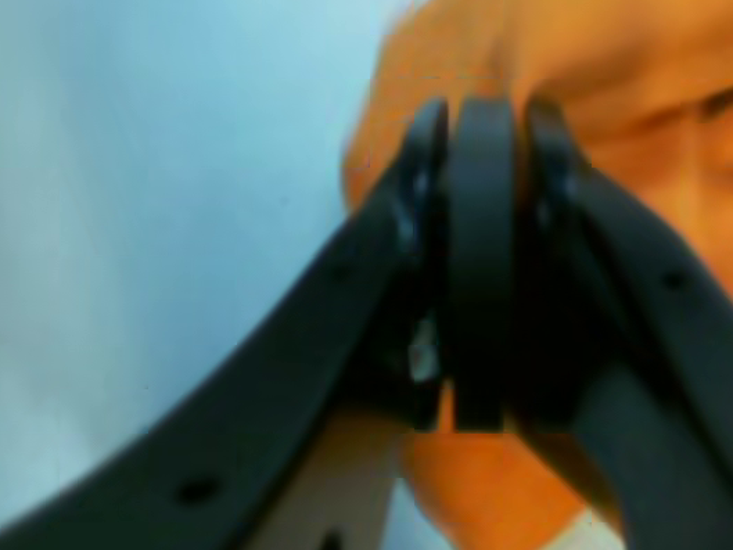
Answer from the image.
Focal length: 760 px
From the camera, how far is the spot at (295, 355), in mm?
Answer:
Its depth is about 76 millimeters.
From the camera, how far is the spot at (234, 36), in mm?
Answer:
Its depth is about 269 millimeters.
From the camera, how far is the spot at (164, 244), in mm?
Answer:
Its depth is about 292 millimeters.
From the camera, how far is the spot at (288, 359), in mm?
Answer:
Its depth is about 76 millimeters.
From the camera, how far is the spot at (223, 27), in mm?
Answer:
Its depth is about 270 millimeters.
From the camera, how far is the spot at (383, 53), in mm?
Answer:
Its depth is about 242 millimeters.
